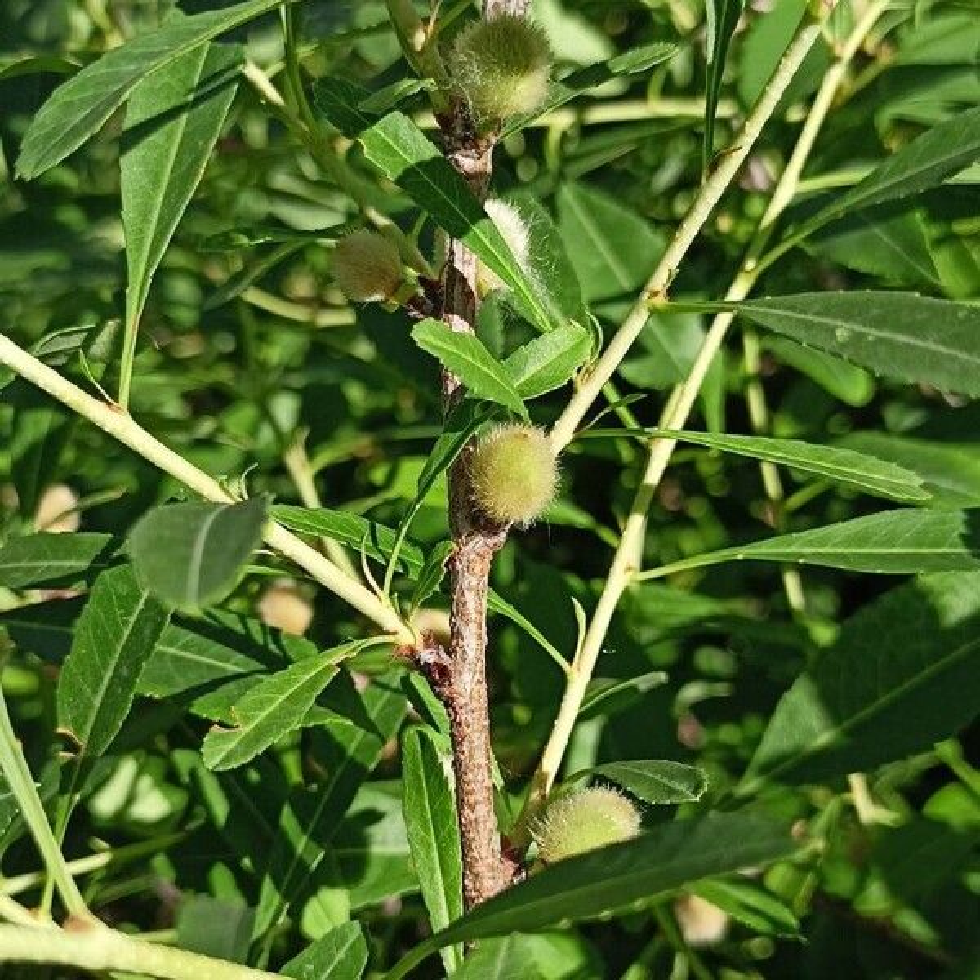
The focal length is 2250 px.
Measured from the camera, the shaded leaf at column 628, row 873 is 9.3 inches away.
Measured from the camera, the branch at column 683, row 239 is 11.7 inches away.
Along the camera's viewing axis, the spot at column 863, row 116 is 15.6 inches out.
